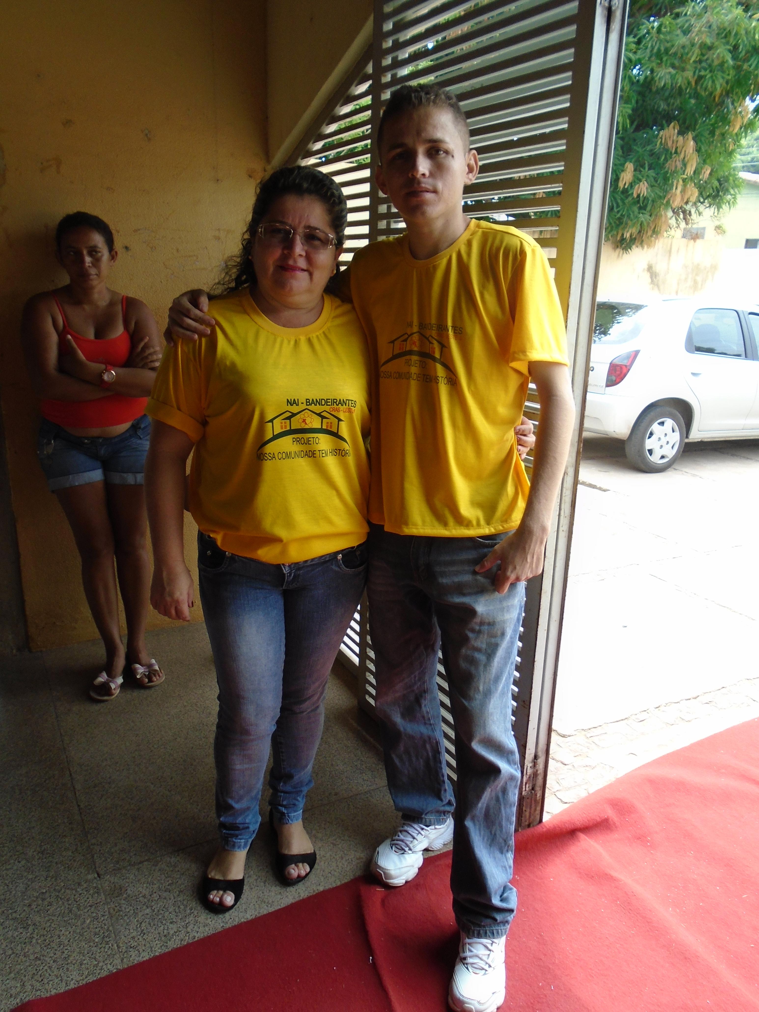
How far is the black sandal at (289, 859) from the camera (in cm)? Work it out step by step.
Opposite edges: (271, 808), (283, 884)
Actual span: about 19.1 cm
Span in the image = sqrt((283 - 271)^2 + (884 - 808)^2) = 77 px
Focal length: about 760 px
Depth = focal length * actual span / span in the image = 760 * 19.1 / 77 = 188.5 cm
